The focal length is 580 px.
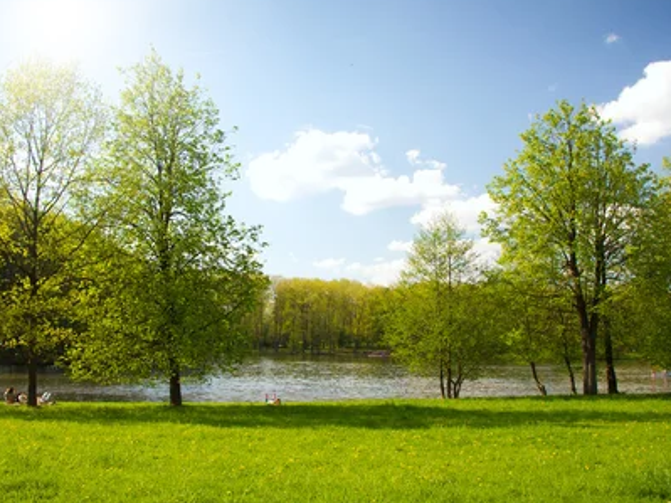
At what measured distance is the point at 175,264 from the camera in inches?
1042

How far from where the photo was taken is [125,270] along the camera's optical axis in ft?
83.9

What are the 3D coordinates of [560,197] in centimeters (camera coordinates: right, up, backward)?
(1299, 313, -3375)

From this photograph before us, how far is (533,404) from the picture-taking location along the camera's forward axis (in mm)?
27199

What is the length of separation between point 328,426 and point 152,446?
689 centimetres

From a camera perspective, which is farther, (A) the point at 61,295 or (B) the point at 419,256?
(B) the point at 419,256

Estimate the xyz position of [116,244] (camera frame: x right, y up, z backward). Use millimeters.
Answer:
(-10051, 317, -26344)

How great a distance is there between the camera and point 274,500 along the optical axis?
32.1 feet

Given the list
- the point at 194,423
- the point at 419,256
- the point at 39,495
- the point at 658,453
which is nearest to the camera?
the point at 39,495

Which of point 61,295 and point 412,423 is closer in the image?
point 412,423

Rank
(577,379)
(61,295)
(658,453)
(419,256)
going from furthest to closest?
1. (577,379)
2. (419,256)
3. (61,295)
4. (658,453)

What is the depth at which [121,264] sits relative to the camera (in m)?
25.8

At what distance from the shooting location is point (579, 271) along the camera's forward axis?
34069 millimetres

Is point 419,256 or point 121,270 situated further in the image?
point 419,256

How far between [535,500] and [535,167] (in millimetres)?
27506

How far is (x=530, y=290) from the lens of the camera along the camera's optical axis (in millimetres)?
35896

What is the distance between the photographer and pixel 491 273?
36.3 m

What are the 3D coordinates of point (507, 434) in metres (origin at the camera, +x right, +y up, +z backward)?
(5.12, -5.47, -17.69)

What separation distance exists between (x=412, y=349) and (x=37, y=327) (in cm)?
2632

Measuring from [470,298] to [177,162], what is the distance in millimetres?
25360

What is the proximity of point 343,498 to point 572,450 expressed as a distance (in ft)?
24.9

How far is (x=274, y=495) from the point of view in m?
10.0

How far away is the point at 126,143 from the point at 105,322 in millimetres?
8393
